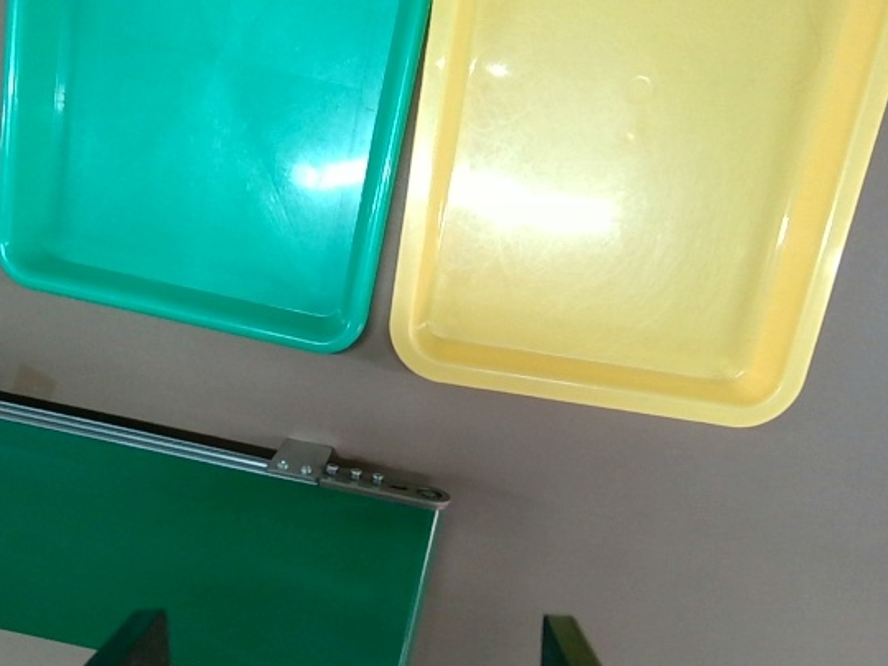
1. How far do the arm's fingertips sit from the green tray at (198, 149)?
36.2 cm
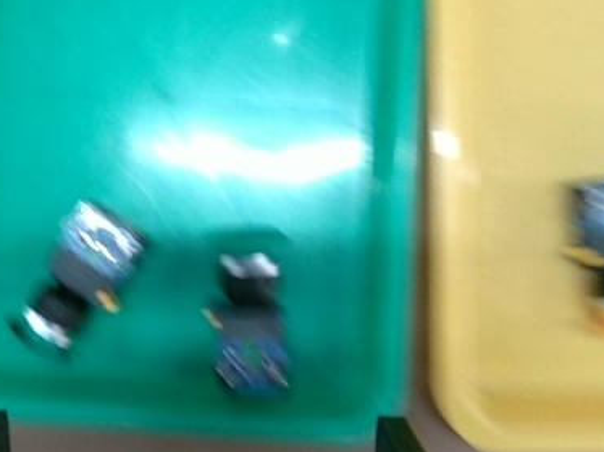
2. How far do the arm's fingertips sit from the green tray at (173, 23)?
23.1 cm
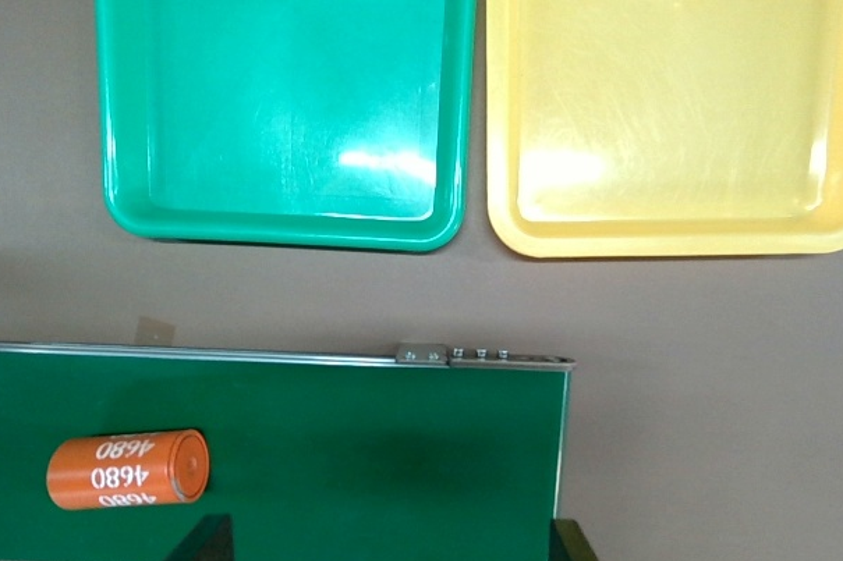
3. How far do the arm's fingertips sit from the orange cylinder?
21.5 cm
